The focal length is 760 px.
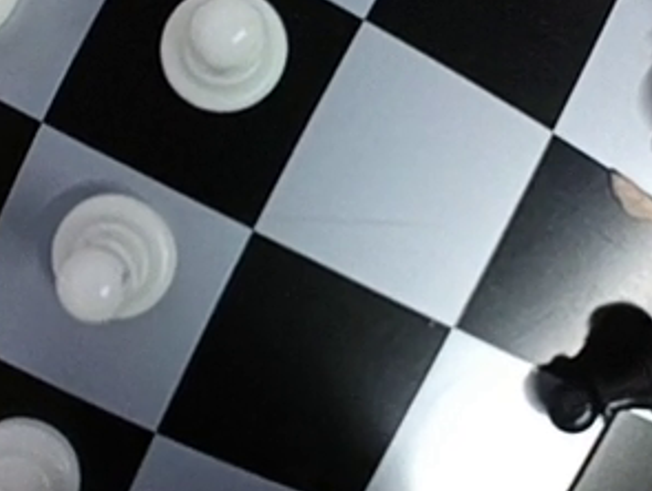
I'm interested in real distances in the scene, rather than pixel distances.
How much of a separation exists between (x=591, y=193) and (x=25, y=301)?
82 millimetres

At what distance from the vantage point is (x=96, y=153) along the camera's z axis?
0.095 m

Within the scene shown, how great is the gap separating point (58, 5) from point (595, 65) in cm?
7.6

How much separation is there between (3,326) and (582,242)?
0.273 feet

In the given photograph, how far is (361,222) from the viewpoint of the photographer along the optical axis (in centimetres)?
10.2

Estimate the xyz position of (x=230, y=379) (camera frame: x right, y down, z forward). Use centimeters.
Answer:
(-1.3, 1.8, 10.3)

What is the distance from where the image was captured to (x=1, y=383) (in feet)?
0.321

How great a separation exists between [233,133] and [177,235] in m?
0.015

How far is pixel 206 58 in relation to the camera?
3.47 inches

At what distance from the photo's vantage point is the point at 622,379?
0.342 ft

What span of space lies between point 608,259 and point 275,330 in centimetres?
5.1

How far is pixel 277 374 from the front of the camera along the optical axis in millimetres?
104

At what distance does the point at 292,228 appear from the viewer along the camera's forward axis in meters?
0.101

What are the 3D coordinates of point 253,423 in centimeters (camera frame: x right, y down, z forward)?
(-1.0, 2.5, 10.4)

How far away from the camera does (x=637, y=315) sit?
0.111 meters

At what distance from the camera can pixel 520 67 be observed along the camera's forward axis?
0.337ft

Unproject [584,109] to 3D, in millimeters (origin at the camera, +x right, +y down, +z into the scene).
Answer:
(37, -20, 105)
